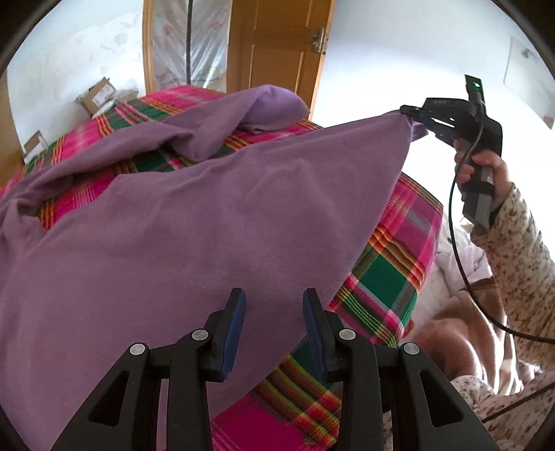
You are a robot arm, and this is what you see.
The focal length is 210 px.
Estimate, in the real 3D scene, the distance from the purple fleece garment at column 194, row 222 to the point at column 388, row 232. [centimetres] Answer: The straight-line distance between the purple fleece garment at column 194, row 222 and the point at column 388, row 232 is 18cm.
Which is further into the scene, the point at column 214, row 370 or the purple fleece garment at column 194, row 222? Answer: Of the point at column 214, row 370 and the purple fleece garment at column 194, row 222, the more distant from the viewpoint is the purple fleece garment at column 194, row 222.
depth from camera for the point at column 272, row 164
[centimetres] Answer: In camera coordinates, the point at column 272, row 164 has a depth of 21cm.
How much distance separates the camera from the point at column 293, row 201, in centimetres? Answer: The point at column 293, row 201 has a depth from the camera of 18cm.
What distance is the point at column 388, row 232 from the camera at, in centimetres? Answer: In camera coordinates, the point at column 388, row 232 has a depth of 20cm.
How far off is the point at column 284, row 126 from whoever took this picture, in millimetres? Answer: Looking through the camera, the point at column 284, row 126 is about 299mm away.
